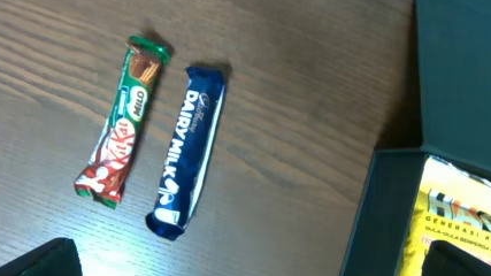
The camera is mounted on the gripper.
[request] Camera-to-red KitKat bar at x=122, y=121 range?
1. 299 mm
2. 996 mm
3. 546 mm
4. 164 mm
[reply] 1.
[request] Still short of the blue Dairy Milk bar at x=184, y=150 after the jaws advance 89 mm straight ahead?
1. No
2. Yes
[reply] 2.
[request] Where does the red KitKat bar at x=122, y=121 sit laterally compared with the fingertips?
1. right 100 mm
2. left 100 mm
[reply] 2.
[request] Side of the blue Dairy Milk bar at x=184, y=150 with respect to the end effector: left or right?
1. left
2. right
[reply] 1.
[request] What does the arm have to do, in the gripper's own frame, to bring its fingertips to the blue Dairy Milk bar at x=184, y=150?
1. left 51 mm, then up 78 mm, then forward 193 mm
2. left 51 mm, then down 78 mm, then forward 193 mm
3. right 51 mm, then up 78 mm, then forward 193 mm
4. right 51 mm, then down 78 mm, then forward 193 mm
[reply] 2.
